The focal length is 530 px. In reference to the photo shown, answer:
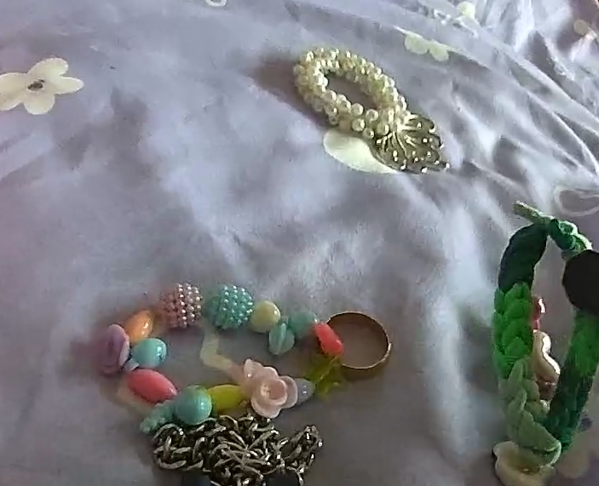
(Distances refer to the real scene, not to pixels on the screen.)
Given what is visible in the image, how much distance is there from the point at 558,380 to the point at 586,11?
0.730 m

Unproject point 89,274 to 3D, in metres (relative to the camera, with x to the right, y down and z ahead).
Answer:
(-0.063, 0.008, 0.151)

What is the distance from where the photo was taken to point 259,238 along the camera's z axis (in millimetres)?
182

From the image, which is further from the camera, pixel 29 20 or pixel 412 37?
pixel 412 37

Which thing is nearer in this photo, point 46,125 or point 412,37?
point 46,125

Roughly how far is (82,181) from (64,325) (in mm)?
62

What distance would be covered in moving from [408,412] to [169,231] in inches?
3.76

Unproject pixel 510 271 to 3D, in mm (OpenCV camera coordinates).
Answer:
(71, 7, 168)

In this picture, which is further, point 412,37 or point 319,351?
point 412,37

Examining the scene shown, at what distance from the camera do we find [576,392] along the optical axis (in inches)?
5.56

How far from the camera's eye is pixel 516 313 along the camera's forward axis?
16.1cm

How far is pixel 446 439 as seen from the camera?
0.468 feet

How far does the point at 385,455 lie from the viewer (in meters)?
0.133

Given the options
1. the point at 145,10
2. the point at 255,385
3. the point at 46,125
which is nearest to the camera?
the point at 255,385

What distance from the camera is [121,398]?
0.414 ft

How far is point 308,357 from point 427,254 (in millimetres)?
76

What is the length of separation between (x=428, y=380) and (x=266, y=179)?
0.098m

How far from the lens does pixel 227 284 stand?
16.4cm

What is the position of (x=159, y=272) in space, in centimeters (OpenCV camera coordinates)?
(-4.3, 0.9, 15.9)

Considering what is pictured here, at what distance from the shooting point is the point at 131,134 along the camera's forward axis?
19.9 centimetres

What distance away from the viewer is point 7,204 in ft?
0.525

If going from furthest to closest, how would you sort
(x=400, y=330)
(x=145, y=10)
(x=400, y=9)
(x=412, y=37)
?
(x=400, y=9) → (x=412, y=37) → (x=145, y=10) → (x=400, y=330)

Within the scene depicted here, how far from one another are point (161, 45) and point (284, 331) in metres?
0.170
